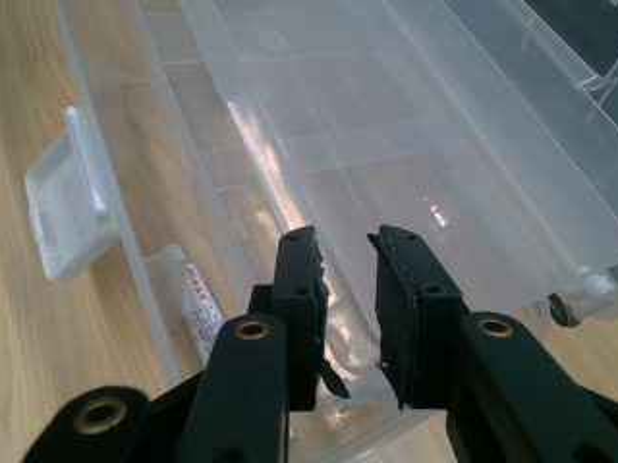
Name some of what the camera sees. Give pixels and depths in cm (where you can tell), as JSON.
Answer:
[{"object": "lift-out tray", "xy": [443, 145]}, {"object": "white latch", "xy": [68, 193], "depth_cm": 21.0}]

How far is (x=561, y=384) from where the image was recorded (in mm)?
56

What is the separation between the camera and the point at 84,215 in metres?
0.20

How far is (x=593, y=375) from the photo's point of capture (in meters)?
0.33

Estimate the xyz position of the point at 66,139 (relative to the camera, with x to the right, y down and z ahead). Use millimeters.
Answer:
(-120, -46, 208)

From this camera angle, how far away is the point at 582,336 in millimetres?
349

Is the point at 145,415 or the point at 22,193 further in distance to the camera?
the point at 22,193

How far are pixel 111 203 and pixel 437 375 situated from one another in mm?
154

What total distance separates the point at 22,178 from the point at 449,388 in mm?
301

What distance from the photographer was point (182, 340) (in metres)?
0.25

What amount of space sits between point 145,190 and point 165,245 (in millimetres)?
48

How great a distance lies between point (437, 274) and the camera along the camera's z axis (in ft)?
0.27

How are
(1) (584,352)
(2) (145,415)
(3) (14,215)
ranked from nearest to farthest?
(2) (145,415), (3) (14,215), (1) (584,352)

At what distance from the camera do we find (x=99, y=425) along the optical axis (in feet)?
0.18

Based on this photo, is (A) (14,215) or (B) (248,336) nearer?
(B) (248,336)

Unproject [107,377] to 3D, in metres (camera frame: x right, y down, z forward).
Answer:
(-0.111, 0.080, 0.231)

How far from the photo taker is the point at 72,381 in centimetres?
22.5

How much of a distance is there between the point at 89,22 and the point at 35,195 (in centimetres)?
23.5
